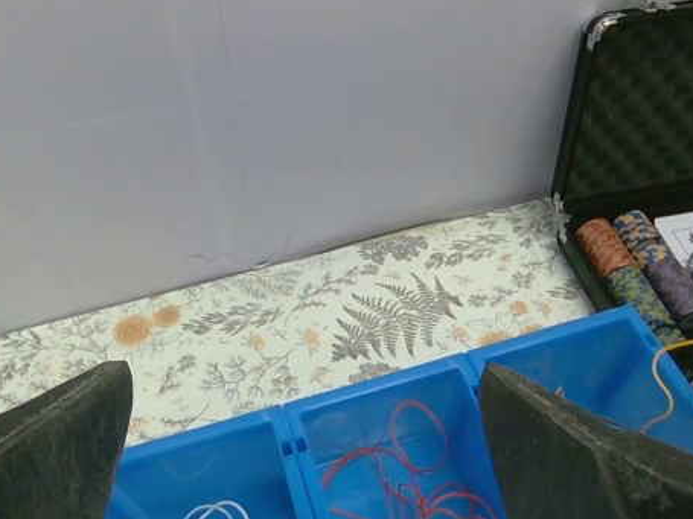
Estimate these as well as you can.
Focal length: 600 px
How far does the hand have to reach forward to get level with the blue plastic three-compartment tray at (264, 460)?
13.4cm
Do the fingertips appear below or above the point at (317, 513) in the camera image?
above
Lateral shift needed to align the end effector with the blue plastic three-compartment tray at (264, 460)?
left by 3.8cm
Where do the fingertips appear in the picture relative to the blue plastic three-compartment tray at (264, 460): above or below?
above
